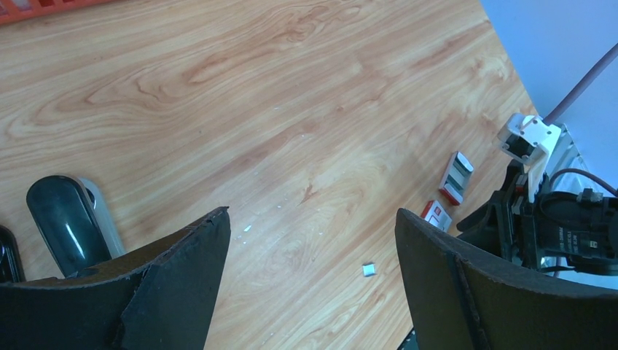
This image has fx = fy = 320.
Operator: How far away from the viewer does the spot at [284, 175] sit? (in cm) No need to be exact. Tell me briefly.
Robot: About 33 cm from the camera.
Operator: Guess how far the spot at [490, 222] is from the lens. (in cm) No need to be exact. Answer in a sentence.
Robot: The depth is 31 cm.
Operator: Depth estimate for the spot at [412, 45], please. (in cm) No need to be exact. Answer in a sentence.
Robot: That's 46 cm.
Operator: Distance of the spot at [237, 232] from the lens? (in cm) No need to be exact. Answer in a sentence.
Robot: I'd estimate 29 cm.
Operator: Looking at this photo, is the spot at [174, 159] or the spot at [88, 235] farther from where the picture was taken? Tell me briefly.
Robot: The spot at [174, 159], by depth.
Operator: How far is the spot at [490, 222] to the spot at [284, 175]? (in cm) No need to be exact. Tell me briefly.
Robot: Close to 21 cm.
Operator: what is distance of the spot at [151, 63] to the camera
(in cm) No need to be exact. Answer in a sentence.
Robot: It's 28 cm away.
